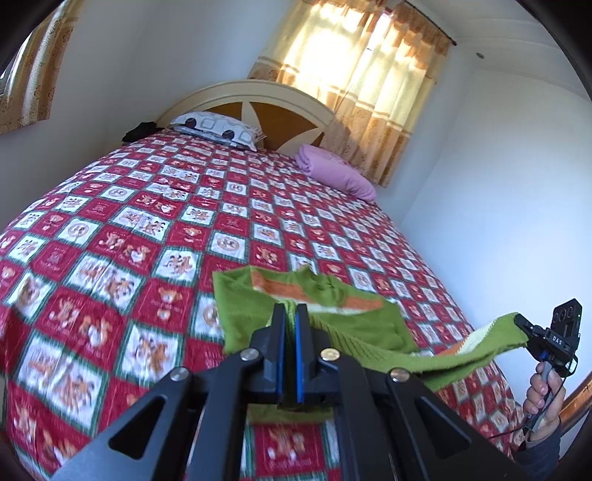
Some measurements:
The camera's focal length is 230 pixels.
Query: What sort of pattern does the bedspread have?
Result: A checkered pattern of red and white picture squares
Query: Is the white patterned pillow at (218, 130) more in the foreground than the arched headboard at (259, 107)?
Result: yep
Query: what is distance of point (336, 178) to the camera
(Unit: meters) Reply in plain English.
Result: Its depth is about 1.25 metres.
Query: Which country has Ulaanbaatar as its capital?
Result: Mongolia
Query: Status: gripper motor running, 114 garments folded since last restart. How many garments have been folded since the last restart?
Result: 114 garments
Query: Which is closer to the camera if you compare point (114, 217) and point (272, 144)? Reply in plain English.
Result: point (114, 217)
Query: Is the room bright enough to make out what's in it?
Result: Yes, the room is well lit, with daylight glowing through the curtains.
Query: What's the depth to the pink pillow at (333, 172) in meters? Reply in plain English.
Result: Its depth is about 1.24 metres.
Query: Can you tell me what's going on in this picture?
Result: In a bedroom, a green garment lies on a bed with a patterned cover while a person's hand holds a black gripper device at its sleeve.
